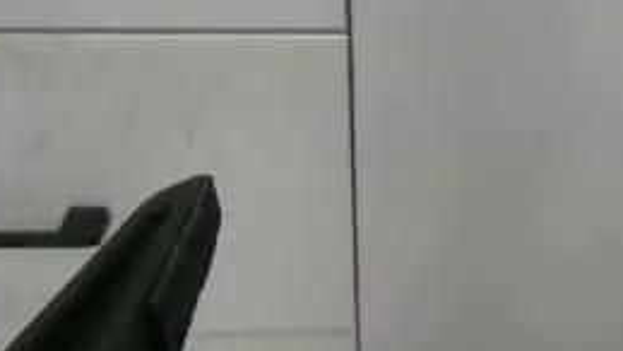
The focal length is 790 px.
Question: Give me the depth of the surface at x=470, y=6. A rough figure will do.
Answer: 14 inches

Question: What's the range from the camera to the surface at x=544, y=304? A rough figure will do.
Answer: 19 inches

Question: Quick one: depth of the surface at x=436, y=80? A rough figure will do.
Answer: 15 inches

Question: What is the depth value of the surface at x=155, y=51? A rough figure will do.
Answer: 15 inches

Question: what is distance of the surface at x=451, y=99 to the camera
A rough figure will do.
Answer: 15 inches

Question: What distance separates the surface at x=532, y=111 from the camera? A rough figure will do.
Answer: 15 inches

